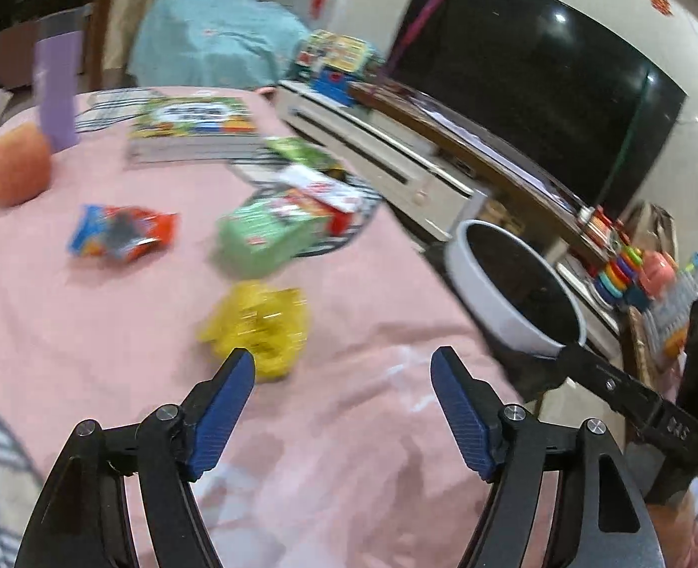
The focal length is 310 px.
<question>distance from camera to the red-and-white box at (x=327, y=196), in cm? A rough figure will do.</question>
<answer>Roughly 29 centimetres from the viewpoint.</answer>
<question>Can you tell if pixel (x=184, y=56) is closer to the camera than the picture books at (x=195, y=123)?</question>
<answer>nope</answer>
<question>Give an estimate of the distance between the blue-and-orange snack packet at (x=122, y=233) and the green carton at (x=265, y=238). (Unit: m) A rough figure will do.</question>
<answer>It's about 0.11 metres.</answer>
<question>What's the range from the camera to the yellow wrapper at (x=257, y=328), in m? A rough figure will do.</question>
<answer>The camera is 0.16 metres from the yellow wrapper at (x=257, y=328).</answer>
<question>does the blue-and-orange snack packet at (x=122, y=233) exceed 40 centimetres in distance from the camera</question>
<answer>nope</answer>
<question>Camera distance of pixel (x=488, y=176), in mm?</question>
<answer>Close to 976 millimetres.</answer>
